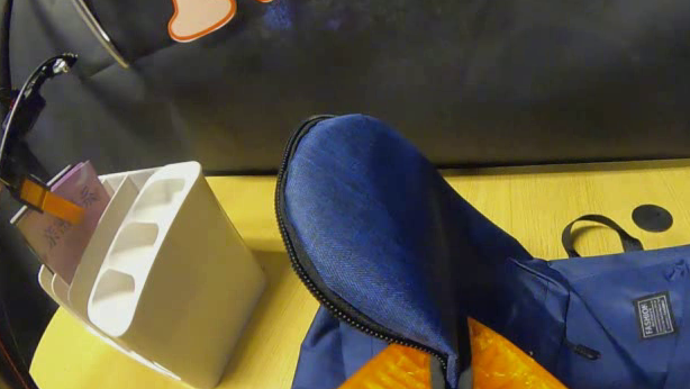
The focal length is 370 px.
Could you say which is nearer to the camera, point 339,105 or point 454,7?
point 454,7

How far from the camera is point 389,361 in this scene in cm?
11.0

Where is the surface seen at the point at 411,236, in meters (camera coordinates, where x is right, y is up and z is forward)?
(0.024, -0.017, 0.127)

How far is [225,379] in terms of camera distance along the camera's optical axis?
362mm

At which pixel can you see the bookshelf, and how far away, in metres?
(173,278), 0.323 metres

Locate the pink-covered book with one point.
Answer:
[84,237]

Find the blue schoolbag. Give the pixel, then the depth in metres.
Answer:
(674,356), 0.163 metres

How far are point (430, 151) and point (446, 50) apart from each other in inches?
6.91

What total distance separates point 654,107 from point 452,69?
0.895 feet

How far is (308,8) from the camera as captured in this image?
0.371 m

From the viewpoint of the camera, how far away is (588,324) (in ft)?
0.756

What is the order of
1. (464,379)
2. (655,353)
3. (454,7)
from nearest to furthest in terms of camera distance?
(464,379)
(655,353)
(454,7)

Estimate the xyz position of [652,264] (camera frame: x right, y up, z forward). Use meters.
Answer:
(0.271, -0.081, 0.232)

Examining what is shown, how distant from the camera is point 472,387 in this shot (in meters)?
0.090

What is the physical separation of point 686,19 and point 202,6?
0.609m

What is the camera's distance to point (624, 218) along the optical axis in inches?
13.34

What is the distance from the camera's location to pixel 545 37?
308 millimetres

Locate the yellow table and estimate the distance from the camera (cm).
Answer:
(595, 193), 38.9 cm

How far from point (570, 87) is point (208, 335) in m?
0.534

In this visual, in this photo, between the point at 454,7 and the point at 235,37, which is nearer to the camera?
the point at 454,7

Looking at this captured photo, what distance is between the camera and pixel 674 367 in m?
0.157
